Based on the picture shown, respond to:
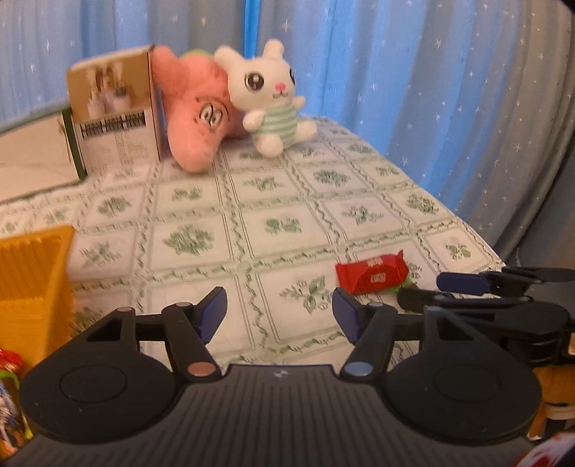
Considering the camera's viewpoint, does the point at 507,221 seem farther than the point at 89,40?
Yes

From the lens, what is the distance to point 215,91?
1.188ft

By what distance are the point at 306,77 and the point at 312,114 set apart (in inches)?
3.91

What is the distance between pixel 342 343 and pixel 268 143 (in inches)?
11.50

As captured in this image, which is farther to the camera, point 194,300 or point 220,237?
point 220,237

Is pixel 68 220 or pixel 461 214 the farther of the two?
pixel 461 214

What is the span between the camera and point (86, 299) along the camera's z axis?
0.644 ft

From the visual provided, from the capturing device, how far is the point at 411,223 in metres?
0.307

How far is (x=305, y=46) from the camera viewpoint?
491 millimetres

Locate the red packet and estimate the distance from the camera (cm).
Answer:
(372,275), 22.0 cm

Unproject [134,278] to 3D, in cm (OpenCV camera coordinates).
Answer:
(-13.6, 4.9, 22.1)

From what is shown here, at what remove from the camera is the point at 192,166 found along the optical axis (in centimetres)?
34.2

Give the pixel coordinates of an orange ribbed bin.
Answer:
(32, 284)

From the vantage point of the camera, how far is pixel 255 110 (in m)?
0.368

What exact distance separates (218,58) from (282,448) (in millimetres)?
430

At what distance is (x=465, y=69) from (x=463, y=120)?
176 millimetres

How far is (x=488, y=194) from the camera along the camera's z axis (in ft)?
2.612

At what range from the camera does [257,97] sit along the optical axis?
35.2 centimetres

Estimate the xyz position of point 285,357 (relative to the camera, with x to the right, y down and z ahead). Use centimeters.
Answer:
(0.3, 9.7, 18.2)
